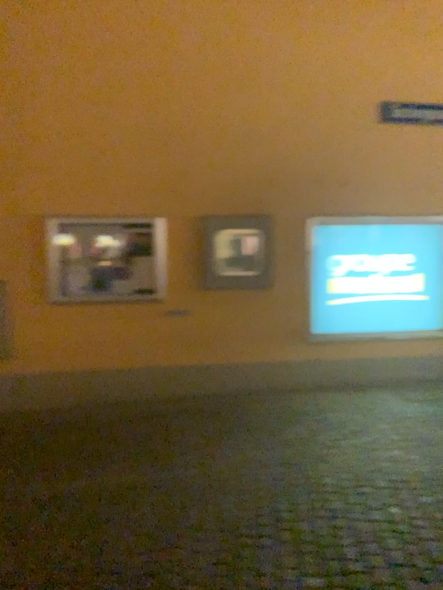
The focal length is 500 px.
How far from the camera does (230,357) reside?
197 inches

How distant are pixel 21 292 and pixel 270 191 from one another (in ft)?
8.36

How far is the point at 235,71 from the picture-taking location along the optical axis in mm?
4715

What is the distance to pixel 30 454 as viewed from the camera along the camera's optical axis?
375 centimetres

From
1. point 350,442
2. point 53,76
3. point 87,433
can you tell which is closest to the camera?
point 350,442

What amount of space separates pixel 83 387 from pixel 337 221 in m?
2.97

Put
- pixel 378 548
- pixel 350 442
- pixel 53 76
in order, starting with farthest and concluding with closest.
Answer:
pixel 53 76 → pixel 350 442 → pixel 378 548

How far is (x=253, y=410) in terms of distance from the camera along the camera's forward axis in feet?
14.7

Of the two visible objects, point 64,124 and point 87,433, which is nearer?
point 87,433

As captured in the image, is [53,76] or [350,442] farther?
[53,76]

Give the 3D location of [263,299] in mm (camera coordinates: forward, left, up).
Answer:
(4973, -423, -111)

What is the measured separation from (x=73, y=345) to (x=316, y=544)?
2.99 metres

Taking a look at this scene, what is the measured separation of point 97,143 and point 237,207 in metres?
1.44

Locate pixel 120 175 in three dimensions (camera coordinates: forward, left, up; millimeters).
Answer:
(4656, 938, 1059)

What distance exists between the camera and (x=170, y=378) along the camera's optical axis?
4922 millimetres

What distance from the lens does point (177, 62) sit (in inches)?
182

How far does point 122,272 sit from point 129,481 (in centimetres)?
207

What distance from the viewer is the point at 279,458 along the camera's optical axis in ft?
11.6

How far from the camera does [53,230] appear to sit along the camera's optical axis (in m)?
4.59

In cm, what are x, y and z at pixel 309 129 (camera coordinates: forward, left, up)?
(488, -87, 156)

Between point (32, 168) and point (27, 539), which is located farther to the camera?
point (32, 168)

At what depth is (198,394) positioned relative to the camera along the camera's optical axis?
488 centimetres

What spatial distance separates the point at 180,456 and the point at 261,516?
3.20ft
